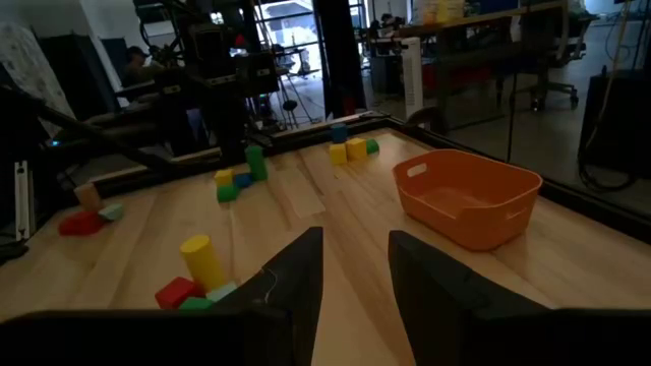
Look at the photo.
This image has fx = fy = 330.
If someone looks at this photo as it is, which side, right or left, should they search for the red block at (181, 289)? Answer: left
With the gripper at the image centre, which of its sides is more likely to bump the red block at (181, 289), left or right? Answer: left
